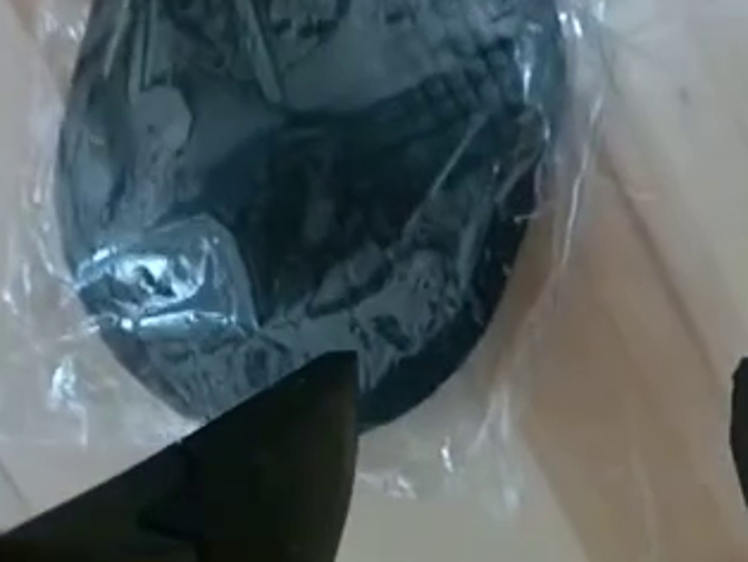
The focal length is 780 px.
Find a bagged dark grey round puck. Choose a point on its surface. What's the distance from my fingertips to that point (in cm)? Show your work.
Where the fingertips would meet: at (546, 380), depth ≈ 10.9 cm
Bagged dark grey round puck: at (320, 82), depth ≈ 12.4 cm
Forward = object depth - fingertip depth = 12.4 - 10.9 = 1.5 cm
Right of the fingertips ≈ -3.5 cm
Down from the fingertips ≈ -4.5 cm
Straight-line distance = √(forward² + right² + down²) = √(1.5² + (-3.5)² + (-4.5)²) = 5.9 cm
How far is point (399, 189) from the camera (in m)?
0.12
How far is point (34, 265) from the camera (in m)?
0.14
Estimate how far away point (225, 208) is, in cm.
12.6
